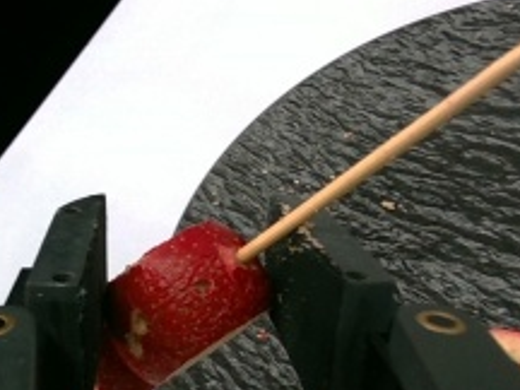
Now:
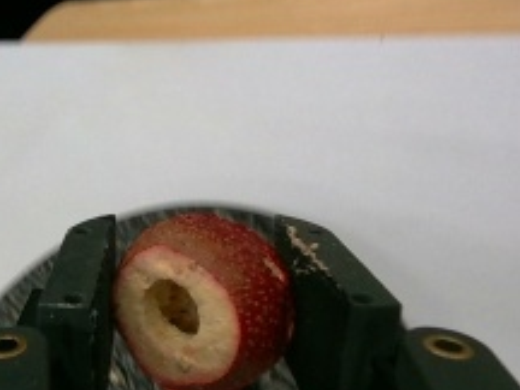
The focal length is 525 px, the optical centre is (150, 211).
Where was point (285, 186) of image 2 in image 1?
out of view
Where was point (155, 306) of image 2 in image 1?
moved
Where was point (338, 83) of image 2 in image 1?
out of view
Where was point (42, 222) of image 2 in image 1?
[250, 92]
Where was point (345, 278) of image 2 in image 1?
on the gripper
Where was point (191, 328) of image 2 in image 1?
moved
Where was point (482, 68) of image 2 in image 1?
out of view
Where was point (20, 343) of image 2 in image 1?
on the gripper
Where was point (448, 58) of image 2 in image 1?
out of view
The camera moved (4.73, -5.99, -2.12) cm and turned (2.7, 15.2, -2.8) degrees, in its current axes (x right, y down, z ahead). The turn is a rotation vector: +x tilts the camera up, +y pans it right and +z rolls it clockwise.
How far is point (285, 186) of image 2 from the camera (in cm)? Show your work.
Same point in image 1: out of view, so can't triangulate
Depth ≈ 25.9 cm
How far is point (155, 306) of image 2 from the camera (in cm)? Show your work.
Same point in image 1: it moved, so can't triangulate
Depth ≈ 9.3 cm
